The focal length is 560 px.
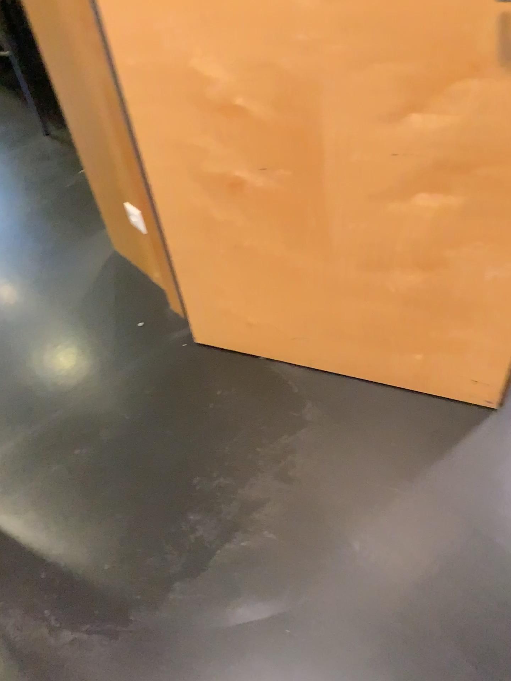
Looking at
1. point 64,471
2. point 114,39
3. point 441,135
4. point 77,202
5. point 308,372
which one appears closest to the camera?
point 441,135

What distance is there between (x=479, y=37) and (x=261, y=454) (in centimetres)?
108

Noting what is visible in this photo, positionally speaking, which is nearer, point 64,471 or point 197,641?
point 197,641

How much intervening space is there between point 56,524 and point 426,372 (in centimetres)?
107

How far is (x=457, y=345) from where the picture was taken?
145cm

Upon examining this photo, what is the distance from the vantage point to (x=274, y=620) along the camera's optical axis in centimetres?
124

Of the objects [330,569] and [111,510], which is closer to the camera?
[330,569]

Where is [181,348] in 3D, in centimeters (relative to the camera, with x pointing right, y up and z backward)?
(-24, -5, -187)

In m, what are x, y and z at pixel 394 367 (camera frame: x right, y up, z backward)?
(0.40, -0.10, -1.60)

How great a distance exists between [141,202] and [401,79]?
94 cm

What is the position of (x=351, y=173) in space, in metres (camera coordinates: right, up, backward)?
(0.21, 0.34, -1.21)

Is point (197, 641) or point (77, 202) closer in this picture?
point (197, 641)

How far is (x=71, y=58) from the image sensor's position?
1.58 m

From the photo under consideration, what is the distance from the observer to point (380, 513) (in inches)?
54.5

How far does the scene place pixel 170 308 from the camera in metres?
1.97

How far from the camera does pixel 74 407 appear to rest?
1746 mm

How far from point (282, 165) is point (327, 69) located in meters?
0.24

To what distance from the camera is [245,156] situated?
4.19 ft

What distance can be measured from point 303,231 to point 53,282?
4.05ft

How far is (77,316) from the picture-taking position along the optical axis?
6.70 feet

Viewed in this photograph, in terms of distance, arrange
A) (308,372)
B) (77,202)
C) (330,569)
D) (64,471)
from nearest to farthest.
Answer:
(330,569), (64,471), (308,372), (77,202)

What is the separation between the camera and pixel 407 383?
1.62 meters

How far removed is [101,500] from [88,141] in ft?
3.77
